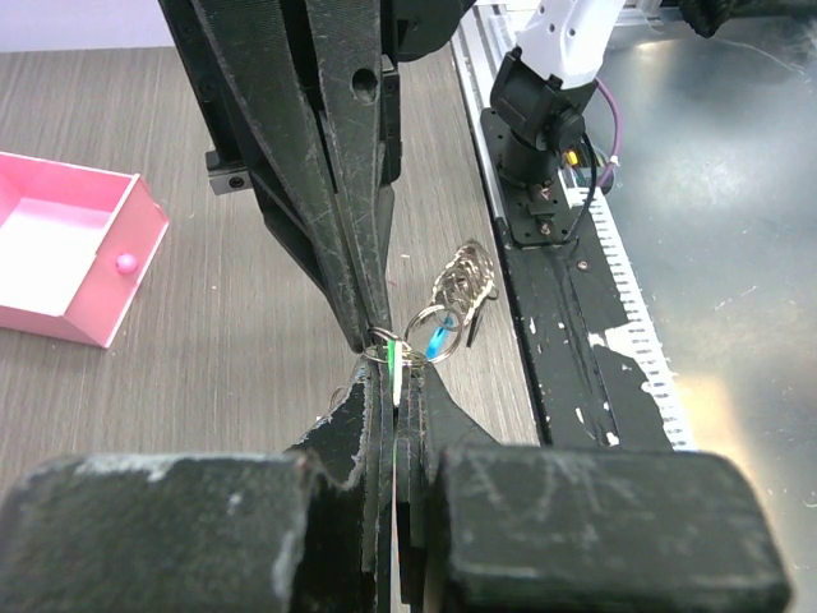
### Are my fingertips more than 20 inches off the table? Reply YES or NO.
NO

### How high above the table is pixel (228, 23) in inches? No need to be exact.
~14 inches

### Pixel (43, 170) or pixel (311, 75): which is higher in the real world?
pixel (311, 75)

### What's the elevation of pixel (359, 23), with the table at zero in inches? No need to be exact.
~14 inches

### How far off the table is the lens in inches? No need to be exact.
~17 inches

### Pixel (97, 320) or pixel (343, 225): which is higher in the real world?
pixel (343, 225)

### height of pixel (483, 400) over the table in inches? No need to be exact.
~0 inches

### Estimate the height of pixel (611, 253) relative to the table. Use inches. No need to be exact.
~0 inches

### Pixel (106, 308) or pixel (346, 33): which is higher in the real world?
pixel (346, 33)

